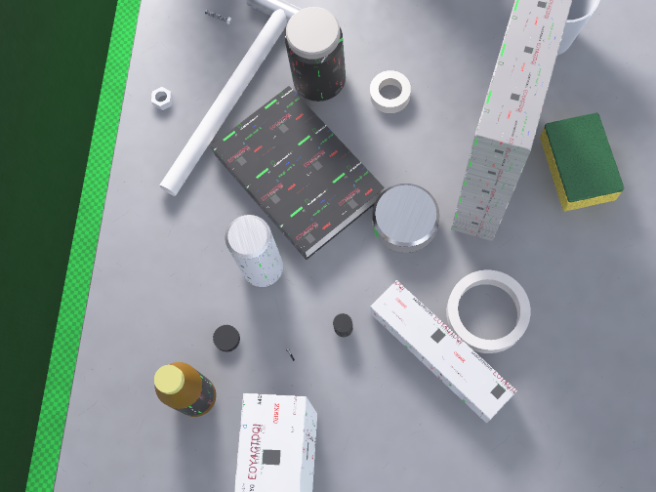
distance camera to the sponge @ (581, 161) (cm)	106.0
far object the can @ (405, 218) vs the box @ (510, 114)	can
the spot at pixel (110, 146) depth estimate (cm)	202.8
the spot at pixel (259, 61) camera range (cm)	115.3
the spot at pixel (216, 147) minus the spot at pixel (275, 476) depth (cm)	25.7
